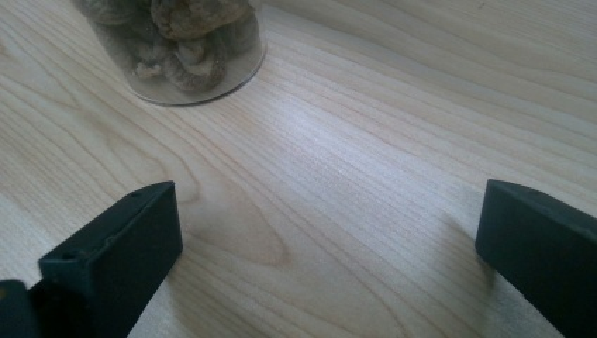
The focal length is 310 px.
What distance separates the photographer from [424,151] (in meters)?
0.093

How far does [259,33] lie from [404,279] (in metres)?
0.091

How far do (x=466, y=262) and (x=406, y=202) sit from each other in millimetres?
21

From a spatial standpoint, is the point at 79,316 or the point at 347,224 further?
the point at 347,224

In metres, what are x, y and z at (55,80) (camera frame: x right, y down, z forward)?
(-0.086, -0.031, 0.107)

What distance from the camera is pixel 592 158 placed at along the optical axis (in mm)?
92

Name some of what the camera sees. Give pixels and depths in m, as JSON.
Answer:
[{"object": "copper-lidded jar", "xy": [183, 42], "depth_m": 0.091}]

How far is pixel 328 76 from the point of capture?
107mm

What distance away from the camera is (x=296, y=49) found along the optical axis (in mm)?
114

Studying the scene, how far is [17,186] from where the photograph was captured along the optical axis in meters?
0.089

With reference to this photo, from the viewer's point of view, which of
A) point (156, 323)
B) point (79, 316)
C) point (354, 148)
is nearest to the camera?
point (79, 316)

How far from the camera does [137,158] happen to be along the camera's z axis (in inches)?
3.65

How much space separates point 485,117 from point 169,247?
10.0cm

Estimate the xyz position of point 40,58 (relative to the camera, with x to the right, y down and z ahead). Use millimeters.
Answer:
(-95, -41, 113)

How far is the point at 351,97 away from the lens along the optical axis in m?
0.103

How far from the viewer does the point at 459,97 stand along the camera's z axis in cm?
10.2

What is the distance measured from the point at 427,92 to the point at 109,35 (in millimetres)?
100

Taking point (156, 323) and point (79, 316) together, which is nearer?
point (79, 316)
